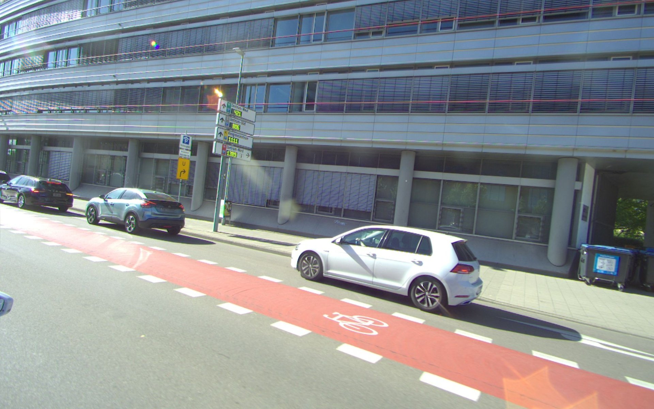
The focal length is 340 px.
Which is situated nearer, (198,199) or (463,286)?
(463,286)

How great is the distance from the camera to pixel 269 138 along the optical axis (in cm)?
1714

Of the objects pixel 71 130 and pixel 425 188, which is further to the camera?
pixel 71 130

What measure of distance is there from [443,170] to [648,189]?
11.4 meters

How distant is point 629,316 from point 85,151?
30.9 m

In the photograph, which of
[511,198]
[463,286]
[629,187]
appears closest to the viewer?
[463,286]

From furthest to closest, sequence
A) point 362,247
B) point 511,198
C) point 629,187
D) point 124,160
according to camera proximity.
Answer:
point 124,160 > point 629,187 > point 511,198 > point 362,247

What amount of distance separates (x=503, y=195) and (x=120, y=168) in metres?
24.2

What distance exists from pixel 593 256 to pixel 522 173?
4.04 metres

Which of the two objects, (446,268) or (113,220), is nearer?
(446,268)

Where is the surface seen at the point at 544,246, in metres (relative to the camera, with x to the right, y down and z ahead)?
(8.46, 1.23, 13.18)

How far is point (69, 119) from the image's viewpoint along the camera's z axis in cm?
2388

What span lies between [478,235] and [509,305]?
6.84 meters

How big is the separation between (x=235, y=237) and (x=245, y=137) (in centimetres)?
428

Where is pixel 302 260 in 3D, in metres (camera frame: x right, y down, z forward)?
(-0.59, 1.02, 7.64)

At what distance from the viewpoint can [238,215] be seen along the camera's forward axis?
18.4 m

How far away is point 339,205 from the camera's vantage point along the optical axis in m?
16.6

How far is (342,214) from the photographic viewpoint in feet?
54.3

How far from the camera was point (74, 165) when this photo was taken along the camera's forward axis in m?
24.3

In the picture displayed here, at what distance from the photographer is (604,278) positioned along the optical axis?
1093 cm

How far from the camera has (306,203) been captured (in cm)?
1730

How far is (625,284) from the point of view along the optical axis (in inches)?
450

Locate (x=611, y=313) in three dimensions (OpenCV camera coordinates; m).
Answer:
(6.67, 2.26, 7.93)
